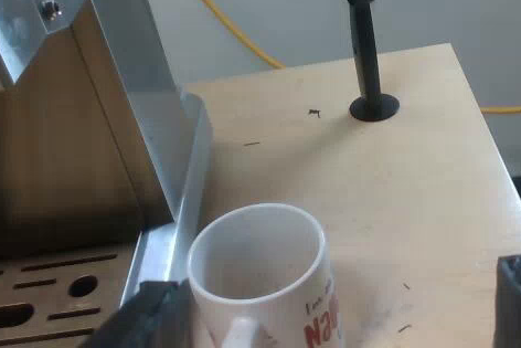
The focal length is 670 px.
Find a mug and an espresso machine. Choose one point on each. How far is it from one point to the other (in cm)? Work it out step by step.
Mug: at (258, 264), depth ≈ 44.3 cm
Espresso machine: at (89, 148), depth ≈ 45.6 cm
Difference across the image ≈ 13.8 cm
Depth difference = 45.6 - 44.3 = 1.3 cm
Total distance = √(difference across the image² + depth difference²) = √(13.8² + 1.3²) = 13.9 cm
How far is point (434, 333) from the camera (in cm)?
44.4
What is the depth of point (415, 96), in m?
0.679
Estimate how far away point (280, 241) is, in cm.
43.5
